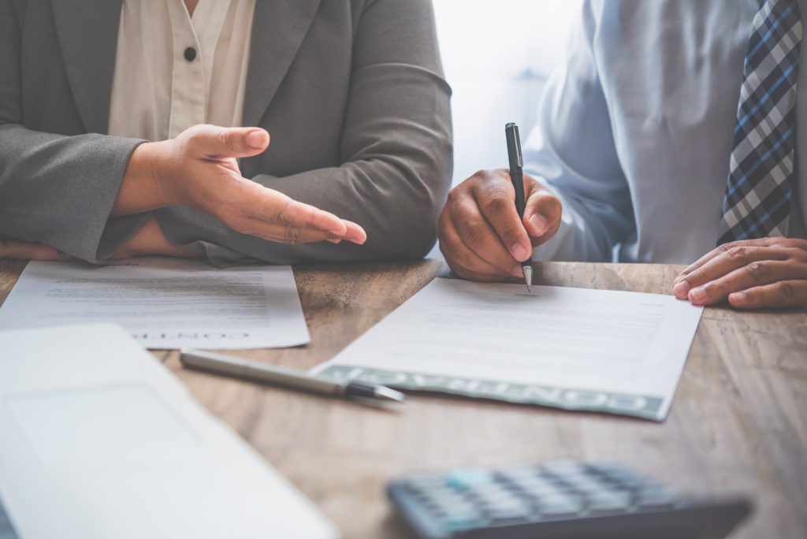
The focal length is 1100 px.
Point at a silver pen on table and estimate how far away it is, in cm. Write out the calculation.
Pixel: (286, 377)
Endpoints: (179, 356), (405, 399)
Apparent size = sqrt((405 - 179)^2 + (399 - 356)^2) = 230 px
Physical size ≈ 13.4 cm
Distance = focal length * physical size / apparent size = 1100 * 13.4 / 230 = 64.1 cm
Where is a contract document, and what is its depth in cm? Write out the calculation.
Pixel: (530, 346)
Endpoints: (314, 369), (688, 349)
Apparent size = sqrt((688 - 314)^2 + (369 - 349)^2) = 375 px
Physical size ≈ 24.0 cm
Distance = focal length * physical size / apparent size = 1100 * 24.0 / 375 = 70.4 cm
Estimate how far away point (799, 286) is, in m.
0.817
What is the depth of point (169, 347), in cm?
69.2
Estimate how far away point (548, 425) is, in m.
0.604
